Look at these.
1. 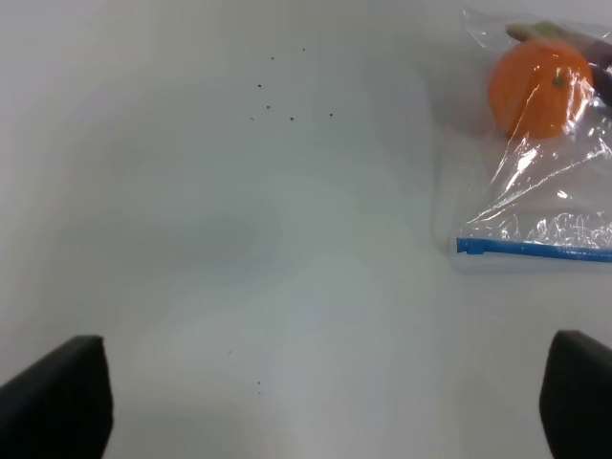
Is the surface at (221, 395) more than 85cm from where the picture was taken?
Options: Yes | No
No
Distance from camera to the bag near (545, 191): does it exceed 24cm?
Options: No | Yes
Yes
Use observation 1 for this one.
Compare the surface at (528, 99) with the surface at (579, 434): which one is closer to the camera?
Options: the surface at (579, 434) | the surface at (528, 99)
the surface at (579, 434)
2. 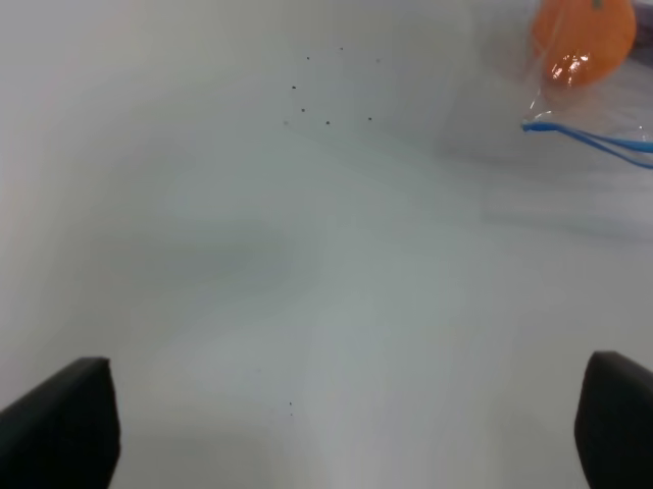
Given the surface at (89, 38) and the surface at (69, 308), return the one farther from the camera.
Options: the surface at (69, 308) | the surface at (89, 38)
the surface at (89, 38)
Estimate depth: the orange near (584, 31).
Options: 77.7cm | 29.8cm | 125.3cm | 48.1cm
48.1cm
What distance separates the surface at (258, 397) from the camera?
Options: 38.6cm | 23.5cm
38.6cm
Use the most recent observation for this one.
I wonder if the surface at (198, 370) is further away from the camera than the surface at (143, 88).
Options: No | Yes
No
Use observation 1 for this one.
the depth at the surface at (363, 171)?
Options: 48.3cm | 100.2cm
48.3cm
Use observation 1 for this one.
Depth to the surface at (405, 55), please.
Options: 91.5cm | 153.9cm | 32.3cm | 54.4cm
54.4cm
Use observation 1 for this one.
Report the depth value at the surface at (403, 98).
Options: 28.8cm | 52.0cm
52.0cm
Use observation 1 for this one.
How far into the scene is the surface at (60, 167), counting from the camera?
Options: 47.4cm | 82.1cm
47.4cm
